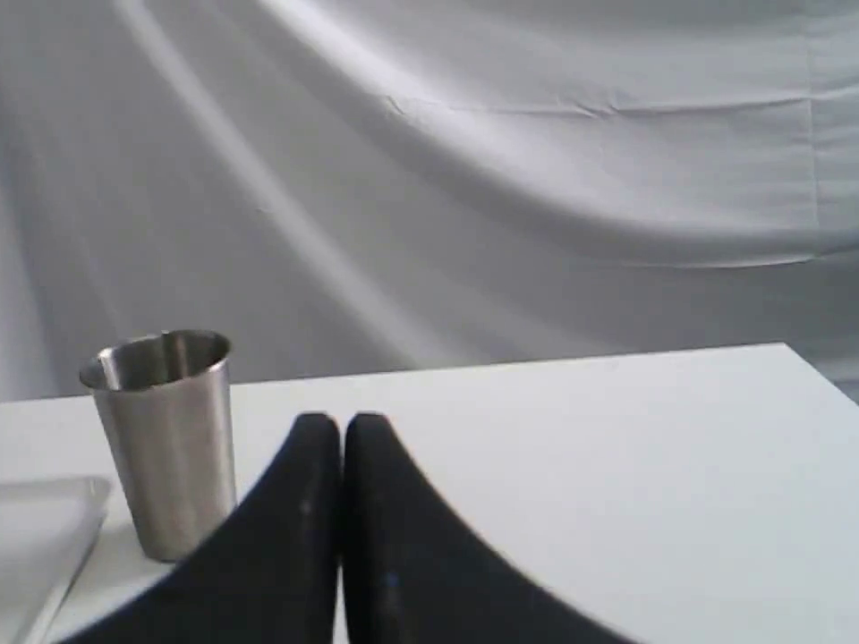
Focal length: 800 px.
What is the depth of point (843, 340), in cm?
114.5
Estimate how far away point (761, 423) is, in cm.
60.1
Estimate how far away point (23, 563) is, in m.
0.502
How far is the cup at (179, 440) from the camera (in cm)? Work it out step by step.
Actual size ~ 7.1 cm
Endpoints: (116, 464), (231, 422)
Apparent size = sqrt((231 - 116)**2 + (464 - 422)**2) = 122 px
Depth = focal length * actual size / apparent size = 800 * 7.1 / 122 = 46.6 cm
